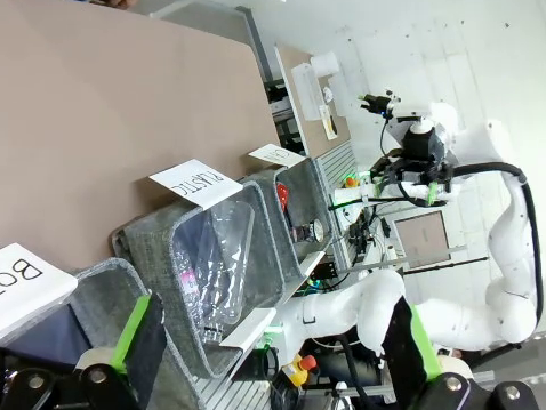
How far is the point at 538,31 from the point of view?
272.2 cm

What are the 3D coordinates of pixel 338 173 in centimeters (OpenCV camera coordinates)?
(38.8, -18.8, 242.1)

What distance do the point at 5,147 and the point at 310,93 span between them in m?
1.969

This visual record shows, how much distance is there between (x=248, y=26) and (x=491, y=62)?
6.854 ft

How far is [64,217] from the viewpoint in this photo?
0.447 metres

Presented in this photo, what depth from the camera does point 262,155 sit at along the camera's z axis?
88.8 cm

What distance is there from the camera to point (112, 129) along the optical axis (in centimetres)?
55.2

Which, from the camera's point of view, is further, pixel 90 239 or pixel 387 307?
pixel 387 307

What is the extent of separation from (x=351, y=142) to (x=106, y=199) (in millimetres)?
2821

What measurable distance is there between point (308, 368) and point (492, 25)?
3.099 meters

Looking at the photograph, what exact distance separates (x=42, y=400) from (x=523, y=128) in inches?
144.64

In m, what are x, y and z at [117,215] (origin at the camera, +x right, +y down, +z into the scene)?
(-0.208, 0.014, 0.528)

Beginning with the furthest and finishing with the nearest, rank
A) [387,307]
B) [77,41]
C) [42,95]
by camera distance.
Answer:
1. [387,307]
2. [77,41]
3. [42,95]

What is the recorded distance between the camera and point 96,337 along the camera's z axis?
44.3 cm

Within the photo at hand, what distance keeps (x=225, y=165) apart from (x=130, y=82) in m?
0.279

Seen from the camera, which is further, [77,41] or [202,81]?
[202,81]

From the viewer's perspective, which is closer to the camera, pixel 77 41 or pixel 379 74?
pixel 77 41

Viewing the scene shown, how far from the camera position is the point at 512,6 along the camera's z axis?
2.749m

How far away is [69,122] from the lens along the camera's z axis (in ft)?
1.572

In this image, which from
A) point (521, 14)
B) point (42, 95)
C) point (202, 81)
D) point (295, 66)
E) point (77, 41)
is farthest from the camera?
point (521, 14)

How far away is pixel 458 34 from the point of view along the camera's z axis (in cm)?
298.2

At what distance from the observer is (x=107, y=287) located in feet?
1.409

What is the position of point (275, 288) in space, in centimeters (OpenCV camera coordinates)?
(0.6, 15.2, 74.6)
